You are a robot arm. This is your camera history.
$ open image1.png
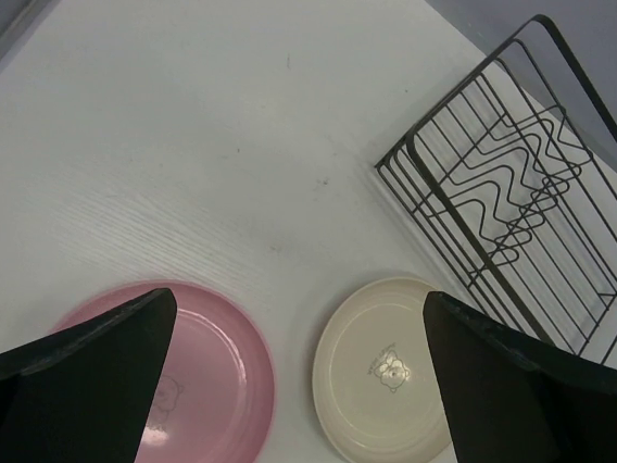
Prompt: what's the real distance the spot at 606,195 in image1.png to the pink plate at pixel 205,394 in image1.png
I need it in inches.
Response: Roughly 24 inches

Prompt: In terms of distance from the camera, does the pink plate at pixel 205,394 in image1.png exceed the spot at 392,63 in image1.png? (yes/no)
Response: No

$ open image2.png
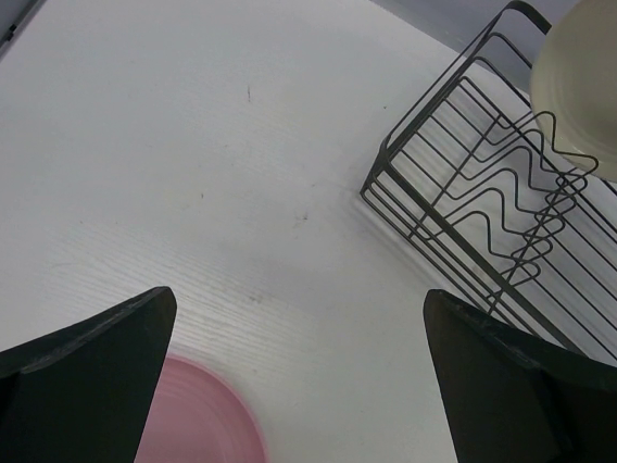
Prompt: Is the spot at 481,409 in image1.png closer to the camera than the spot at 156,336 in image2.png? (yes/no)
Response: Yes

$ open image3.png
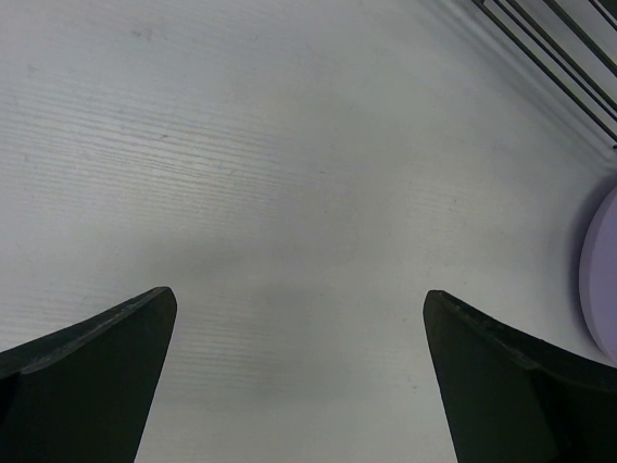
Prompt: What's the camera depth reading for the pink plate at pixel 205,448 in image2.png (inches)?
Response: Roughly 12 inches

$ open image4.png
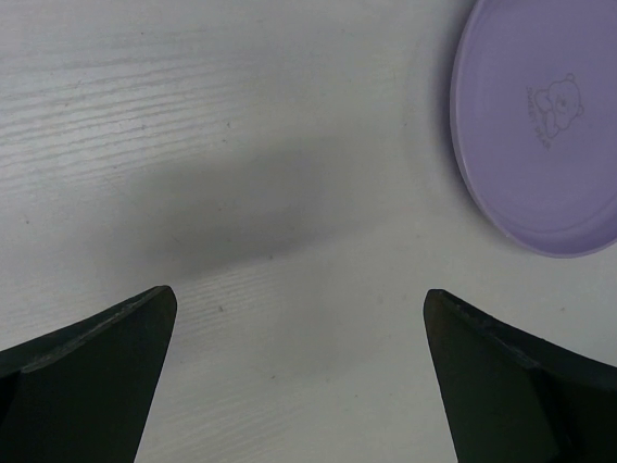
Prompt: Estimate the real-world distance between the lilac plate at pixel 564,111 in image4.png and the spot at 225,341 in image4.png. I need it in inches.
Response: Roughly 10 inches

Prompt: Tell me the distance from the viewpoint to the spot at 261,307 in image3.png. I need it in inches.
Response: Roughly 11 inches

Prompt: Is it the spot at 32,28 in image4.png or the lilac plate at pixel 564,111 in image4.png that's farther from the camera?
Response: The lilac plate at pixel 564,111 in image4.png

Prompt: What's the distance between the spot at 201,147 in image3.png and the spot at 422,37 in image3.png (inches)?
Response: Roughly 7 inches

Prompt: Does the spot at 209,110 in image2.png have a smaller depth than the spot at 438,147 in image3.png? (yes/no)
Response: No

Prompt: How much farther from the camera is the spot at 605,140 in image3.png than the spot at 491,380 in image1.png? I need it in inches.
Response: 11 inches

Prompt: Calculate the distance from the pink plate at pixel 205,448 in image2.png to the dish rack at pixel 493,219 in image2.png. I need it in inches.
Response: Roughly 14 inches

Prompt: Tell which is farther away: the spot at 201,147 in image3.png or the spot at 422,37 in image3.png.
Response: The spot at 422,37 in image3.png

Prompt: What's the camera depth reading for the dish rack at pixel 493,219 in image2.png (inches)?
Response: Roughly 18 inches

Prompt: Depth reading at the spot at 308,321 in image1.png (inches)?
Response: Roughly 17 inches

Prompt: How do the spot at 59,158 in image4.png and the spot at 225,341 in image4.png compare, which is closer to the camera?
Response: The spot at 59,158 in image4.png

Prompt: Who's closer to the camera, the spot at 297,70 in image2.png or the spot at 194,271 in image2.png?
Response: The spot at 194,271 in image2.png

